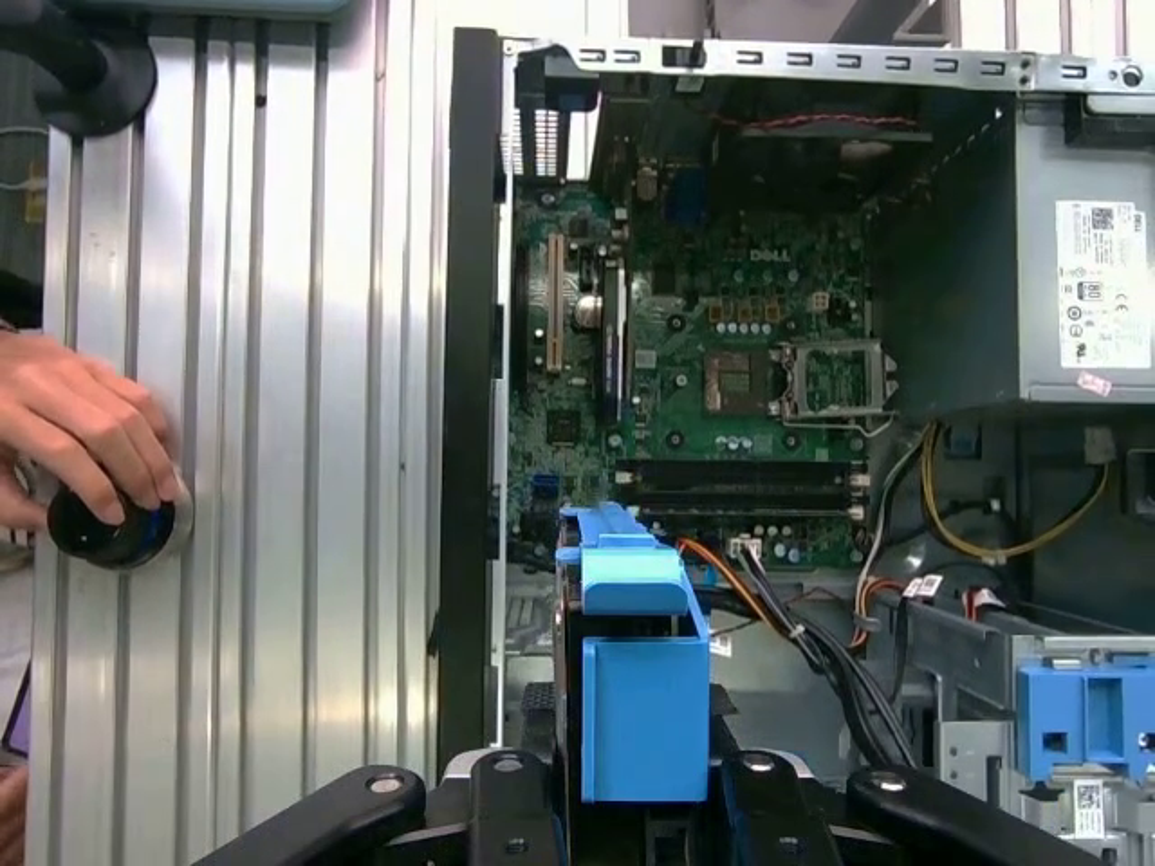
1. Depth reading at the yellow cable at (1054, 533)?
about 402mm
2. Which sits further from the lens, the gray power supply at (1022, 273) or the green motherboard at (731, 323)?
the green motherboard
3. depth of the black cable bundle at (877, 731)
about 362mm
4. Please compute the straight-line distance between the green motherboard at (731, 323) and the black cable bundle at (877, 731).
about 247mm
